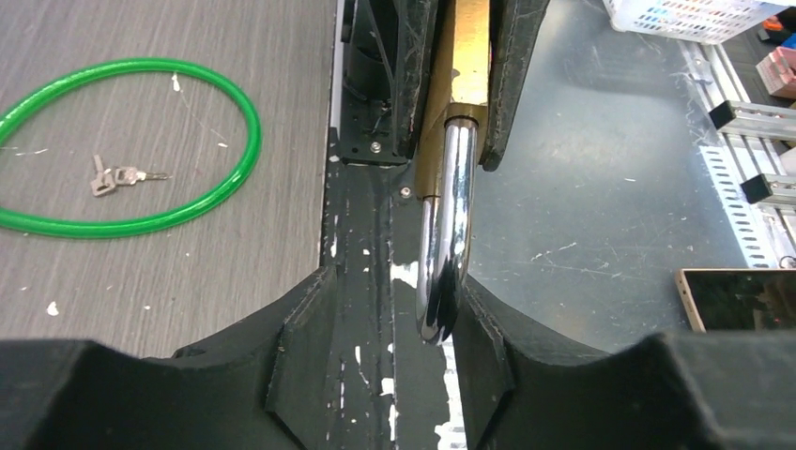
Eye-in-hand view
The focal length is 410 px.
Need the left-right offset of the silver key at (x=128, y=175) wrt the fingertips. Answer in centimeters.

left by 22.9

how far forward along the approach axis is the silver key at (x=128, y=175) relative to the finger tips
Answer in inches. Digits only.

6.9

